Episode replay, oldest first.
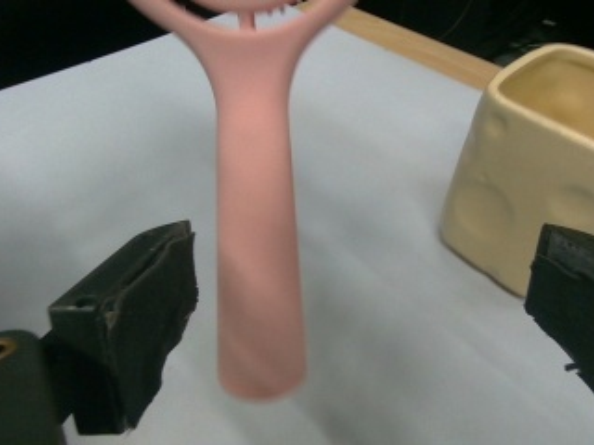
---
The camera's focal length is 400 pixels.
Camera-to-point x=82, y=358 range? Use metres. 0.064
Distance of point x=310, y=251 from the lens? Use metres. 0.263
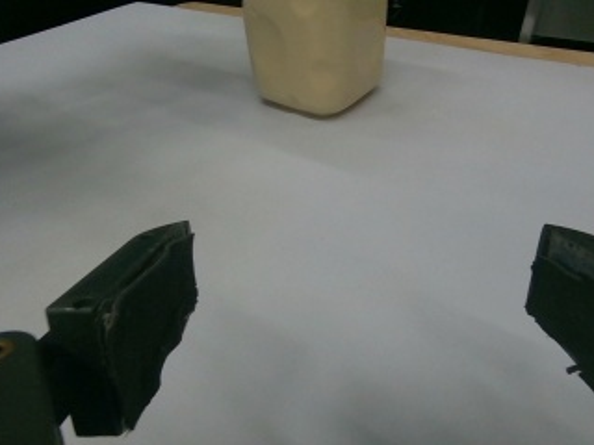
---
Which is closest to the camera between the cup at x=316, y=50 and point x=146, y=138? cup at x=316, y=50
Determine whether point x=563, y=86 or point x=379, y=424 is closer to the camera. point x=379, y=424
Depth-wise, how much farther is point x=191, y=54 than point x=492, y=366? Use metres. 0.280
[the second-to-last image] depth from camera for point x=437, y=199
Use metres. 0.289
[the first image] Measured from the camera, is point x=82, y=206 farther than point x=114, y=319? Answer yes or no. Yes
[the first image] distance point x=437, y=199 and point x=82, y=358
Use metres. 0.265
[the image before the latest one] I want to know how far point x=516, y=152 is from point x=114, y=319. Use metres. 0.180
